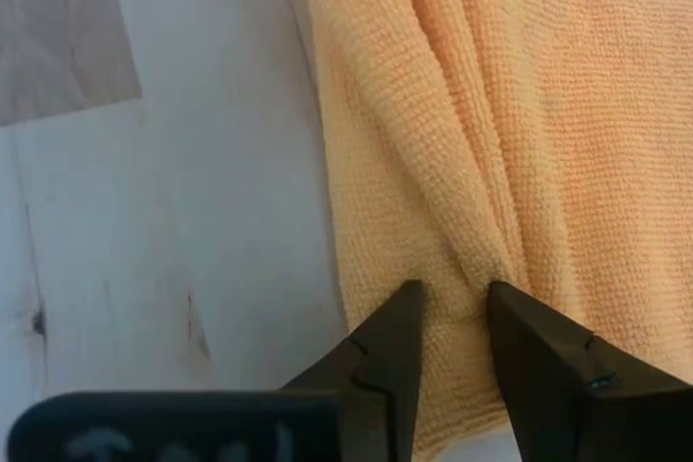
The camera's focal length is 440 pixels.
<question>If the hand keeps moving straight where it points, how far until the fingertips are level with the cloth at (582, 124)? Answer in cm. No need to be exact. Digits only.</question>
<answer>3</answer>
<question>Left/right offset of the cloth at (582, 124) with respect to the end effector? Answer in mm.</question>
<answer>37 right</answer>
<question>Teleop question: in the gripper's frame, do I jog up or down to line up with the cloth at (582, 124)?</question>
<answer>up</answer>
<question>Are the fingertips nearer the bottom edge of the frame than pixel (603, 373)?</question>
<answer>no</answer>
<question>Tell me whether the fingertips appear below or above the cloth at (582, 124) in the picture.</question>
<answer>below</answer>
